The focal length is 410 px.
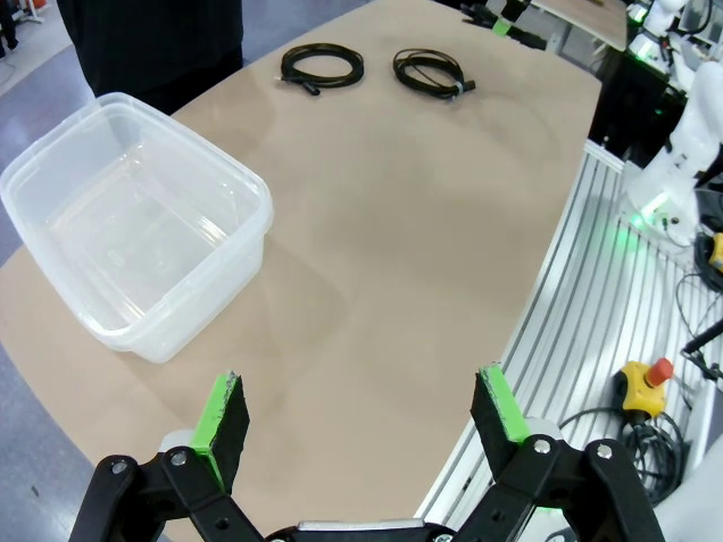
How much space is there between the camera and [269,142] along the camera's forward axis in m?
0.571

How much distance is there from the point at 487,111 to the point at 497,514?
714 mm

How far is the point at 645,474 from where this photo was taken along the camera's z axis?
0.498 metres

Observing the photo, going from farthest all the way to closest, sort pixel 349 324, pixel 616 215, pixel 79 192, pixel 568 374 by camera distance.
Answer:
pixel 616 215 → pixel 568 374 → pixel 79 192 → pixel 349 324

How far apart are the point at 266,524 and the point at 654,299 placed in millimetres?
795

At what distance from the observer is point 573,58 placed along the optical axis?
2399 millimetres

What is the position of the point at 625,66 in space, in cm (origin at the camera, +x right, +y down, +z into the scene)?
(116.3, -90.6, 139.1)

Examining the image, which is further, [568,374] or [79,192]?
[568,374]

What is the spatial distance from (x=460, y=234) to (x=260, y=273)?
0.836 ft

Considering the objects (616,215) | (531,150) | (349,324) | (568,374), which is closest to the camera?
(349,324)

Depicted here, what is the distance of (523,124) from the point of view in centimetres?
67.2

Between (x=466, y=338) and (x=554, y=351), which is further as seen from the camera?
(x=554, y=351)

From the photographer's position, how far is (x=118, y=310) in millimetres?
407

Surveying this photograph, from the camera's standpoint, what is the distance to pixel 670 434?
54.0cm

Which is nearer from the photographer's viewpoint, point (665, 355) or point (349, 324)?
point (349, 324)

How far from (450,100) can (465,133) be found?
0.294 ft

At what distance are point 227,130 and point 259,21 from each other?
242.8 cm

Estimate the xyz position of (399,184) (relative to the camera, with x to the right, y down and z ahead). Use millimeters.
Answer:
(52, -118, 552)

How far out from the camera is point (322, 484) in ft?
1.141

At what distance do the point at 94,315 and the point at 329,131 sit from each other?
1.400ft

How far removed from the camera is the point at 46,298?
40.6 centimetres

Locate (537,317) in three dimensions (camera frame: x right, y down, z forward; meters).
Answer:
(0.291, 0.076, 0.638)

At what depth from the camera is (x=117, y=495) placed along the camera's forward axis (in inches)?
2.95
